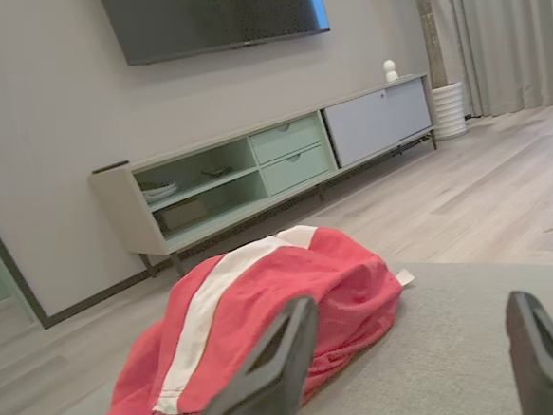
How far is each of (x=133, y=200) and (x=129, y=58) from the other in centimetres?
64.9

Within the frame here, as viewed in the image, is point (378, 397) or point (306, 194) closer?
point (378, 397)

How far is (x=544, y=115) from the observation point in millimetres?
3000

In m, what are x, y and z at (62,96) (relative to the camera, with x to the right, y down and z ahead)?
(-0.823, -0.428, 2.202)

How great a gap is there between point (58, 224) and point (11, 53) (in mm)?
653

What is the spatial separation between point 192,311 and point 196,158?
2030mm

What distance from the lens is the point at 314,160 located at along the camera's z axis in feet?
8.12

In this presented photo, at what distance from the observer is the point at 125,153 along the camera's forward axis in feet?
7.66

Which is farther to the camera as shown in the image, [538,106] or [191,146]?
[538,106]

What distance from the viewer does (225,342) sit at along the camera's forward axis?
1.160 feet

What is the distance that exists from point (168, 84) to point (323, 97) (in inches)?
37.13

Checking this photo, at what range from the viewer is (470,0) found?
3.58 m

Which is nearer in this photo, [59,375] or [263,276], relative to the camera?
[263,276]

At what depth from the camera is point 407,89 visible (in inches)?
113.09

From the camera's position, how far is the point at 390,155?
3.34 m

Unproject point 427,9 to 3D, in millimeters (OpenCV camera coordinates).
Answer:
(1012, -1350, 3196)

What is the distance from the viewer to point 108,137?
2.30 metres

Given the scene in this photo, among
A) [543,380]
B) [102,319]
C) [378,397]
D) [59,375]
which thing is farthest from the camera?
[102,319]

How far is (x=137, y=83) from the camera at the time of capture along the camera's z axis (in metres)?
2.37

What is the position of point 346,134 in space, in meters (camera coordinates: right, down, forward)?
(0.374, -0.391, 2.554)

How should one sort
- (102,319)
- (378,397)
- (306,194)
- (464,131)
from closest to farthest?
(378,397) < (102,319) < (306,194) < (464,131)

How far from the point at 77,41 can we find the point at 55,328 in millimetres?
1166

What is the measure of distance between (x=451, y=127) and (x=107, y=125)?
7.069ft
